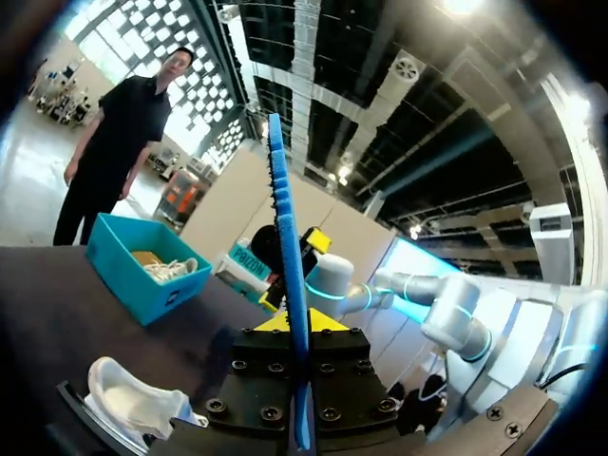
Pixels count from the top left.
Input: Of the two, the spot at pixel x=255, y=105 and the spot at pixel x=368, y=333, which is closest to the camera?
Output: The spot at pixel x=368, y=333 sits closer.
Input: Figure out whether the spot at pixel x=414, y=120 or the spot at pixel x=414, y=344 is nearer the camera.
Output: The spot at pixel x=414, y=344 is closer to the camera.
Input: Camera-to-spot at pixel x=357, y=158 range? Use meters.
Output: Somewhere near 6.11 meters.
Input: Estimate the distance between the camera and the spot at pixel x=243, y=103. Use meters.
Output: Maybe 7.02 meters.
